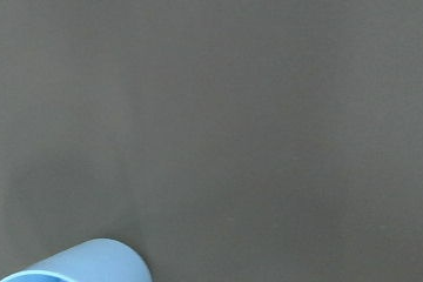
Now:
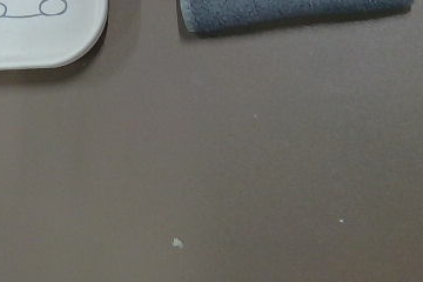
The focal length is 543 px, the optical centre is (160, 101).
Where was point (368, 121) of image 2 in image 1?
out of view
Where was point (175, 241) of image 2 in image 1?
out of view
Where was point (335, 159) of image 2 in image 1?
out of view
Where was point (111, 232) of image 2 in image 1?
out of view
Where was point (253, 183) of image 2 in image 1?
out of view
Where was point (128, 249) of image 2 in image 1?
out of view
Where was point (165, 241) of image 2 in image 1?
out of view
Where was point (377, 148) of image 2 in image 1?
out of view
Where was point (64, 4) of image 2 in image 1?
out of view
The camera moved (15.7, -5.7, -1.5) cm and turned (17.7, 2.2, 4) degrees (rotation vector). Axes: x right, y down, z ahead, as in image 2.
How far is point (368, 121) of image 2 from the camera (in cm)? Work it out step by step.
In image 1: out of view, so can't triangulate
Depth by eye ≈ 28.1 cm
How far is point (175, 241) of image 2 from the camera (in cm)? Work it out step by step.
In image 1: out of view, so can't triangulate
Depth by eye ≈ 29.1 cm
